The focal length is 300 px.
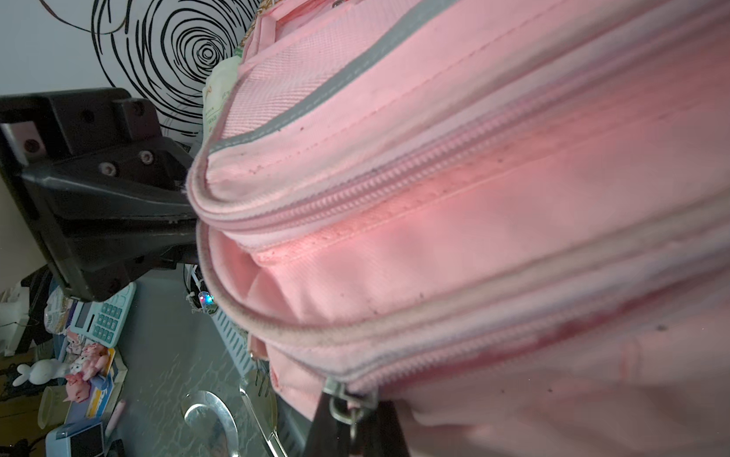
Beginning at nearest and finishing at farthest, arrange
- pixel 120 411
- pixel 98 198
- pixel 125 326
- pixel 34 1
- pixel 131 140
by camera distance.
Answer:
pixel 98 198, pixel 131 140, pixel 34 1, pixel 120 411, pixel 125 326

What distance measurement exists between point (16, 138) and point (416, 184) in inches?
6.86

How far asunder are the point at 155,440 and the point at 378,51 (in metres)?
0.626

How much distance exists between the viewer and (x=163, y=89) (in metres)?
0.561

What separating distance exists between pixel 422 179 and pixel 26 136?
6.94 inches

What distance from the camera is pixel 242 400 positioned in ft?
1.225

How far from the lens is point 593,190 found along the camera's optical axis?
0.059 m

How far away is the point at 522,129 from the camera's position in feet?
0.194

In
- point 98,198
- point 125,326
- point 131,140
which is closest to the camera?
point 98,198

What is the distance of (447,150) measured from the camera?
0.064m

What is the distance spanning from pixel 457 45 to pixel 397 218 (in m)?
0.040

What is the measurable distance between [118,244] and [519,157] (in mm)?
168

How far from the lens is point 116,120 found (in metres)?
0.154

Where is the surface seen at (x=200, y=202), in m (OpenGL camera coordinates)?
(-0.059, 0.009, -0.103)

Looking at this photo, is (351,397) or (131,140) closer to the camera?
(351,397)

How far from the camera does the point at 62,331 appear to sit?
0.706 metres

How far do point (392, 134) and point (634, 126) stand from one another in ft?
0.154

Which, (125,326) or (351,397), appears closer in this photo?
(351,397)

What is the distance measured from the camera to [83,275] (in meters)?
0.139

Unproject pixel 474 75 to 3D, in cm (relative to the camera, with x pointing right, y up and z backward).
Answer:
(2.3, 3.0, -6.2)

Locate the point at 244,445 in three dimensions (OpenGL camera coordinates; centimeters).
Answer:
(-14.7, -24.5, -35.8)

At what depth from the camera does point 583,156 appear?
0.197 feet
